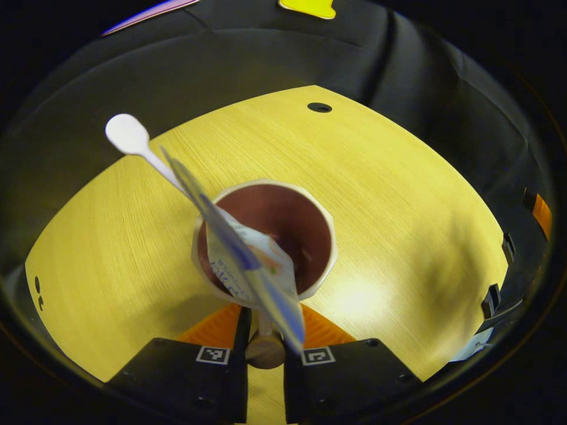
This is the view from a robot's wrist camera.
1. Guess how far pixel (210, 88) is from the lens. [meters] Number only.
0.253
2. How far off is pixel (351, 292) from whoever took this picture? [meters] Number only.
0.176
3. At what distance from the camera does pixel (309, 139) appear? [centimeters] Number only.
28.9
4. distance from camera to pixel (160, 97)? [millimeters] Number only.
201
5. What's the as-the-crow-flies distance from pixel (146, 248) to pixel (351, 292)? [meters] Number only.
0.246
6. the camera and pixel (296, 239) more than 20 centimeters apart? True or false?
false
